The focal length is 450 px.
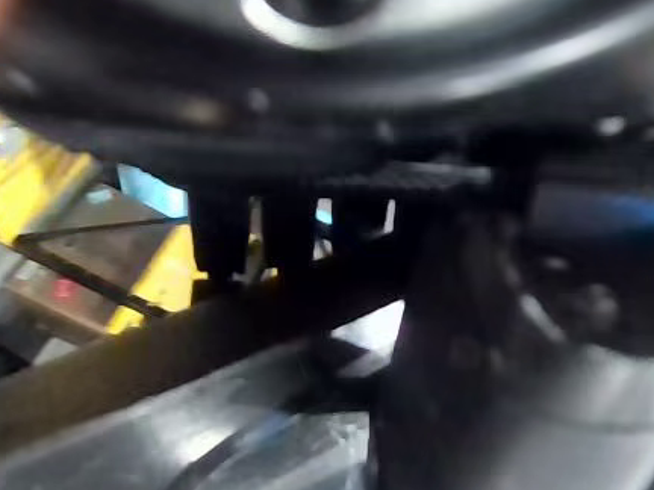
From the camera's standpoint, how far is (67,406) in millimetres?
76

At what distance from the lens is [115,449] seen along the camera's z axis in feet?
0.244

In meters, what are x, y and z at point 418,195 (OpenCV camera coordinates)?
(0.013, -0.007, 0.065)

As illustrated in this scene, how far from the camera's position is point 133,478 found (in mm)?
77

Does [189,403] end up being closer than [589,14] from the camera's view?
No

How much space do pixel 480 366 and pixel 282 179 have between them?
0.035 meters

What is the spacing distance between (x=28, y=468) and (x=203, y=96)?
0.066 m

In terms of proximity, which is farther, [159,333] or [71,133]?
[159,333]

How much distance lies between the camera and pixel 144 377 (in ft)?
0.264

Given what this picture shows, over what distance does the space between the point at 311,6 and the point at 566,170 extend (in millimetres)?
32

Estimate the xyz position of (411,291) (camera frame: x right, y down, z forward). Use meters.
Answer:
(0.013, 0.007, 0.068)

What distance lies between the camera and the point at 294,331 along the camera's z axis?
8.8 centimetres

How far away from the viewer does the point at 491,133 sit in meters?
0.053

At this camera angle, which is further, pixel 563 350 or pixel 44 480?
pixel 44 480

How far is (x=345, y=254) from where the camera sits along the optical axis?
105mm

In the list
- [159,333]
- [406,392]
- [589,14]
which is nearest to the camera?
[589,14]

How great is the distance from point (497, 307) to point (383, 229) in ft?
0.196

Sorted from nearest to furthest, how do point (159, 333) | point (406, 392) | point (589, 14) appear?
point (589, 14) < point (406, 392) < point (159, 333)

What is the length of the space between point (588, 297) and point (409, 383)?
2.8 centimetres

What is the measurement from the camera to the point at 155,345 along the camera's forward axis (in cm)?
8.7

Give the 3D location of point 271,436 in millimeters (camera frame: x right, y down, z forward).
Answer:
(-11, 38, 87)

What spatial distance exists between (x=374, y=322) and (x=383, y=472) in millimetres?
28

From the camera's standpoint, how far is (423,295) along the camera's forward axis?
0.209 feet
